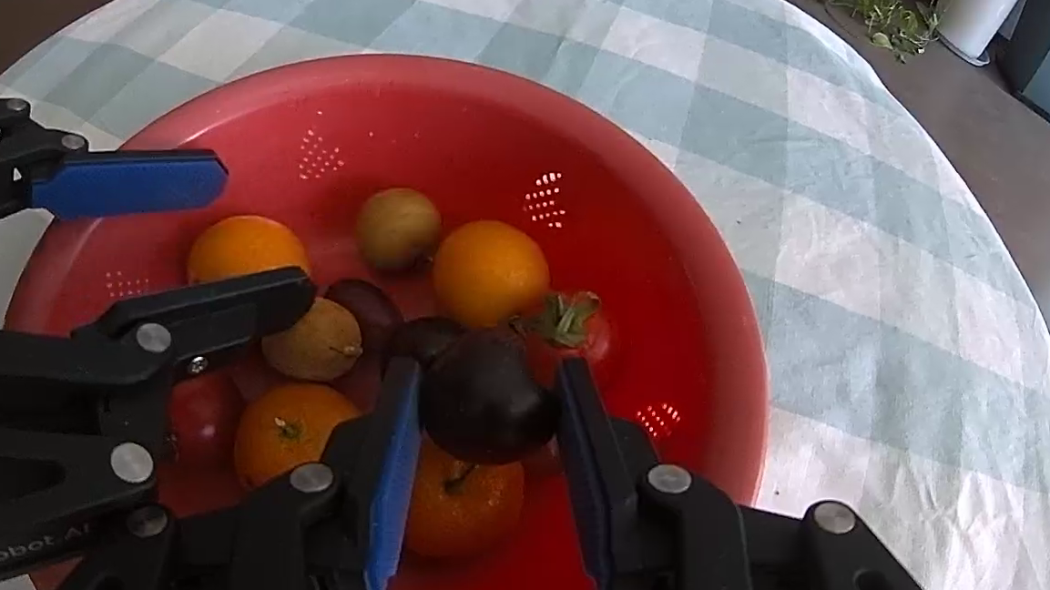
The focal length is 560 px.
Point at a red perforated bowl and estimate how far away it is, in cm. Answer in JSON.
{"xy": [712, 258], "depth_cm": 13.7}
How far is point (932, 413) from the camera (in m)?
0.165
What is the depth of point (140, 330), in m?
0.092
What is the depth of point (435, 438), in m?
0.116
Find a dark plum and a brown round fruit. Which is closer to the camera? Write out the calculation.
Dark plum: pixel (489, 399), depth ~ 11.0 cm
Brown round fruit: pixel (400, 228), depth ~ 17.8 cm
Compare the depths: 11.0 < 17.8
Answer: dark plum
